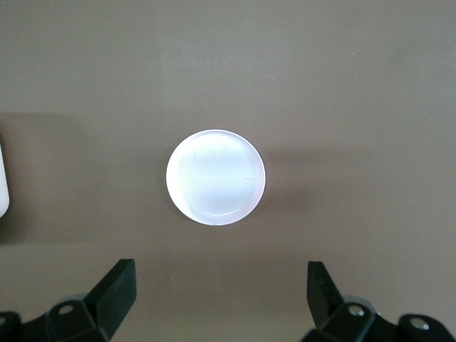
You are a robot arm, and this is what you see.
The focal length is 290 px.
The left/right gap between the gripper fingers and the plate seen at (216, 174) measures 3.9 cm to the left.
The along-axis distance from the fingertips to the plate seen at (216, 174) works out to 40.1 cm.
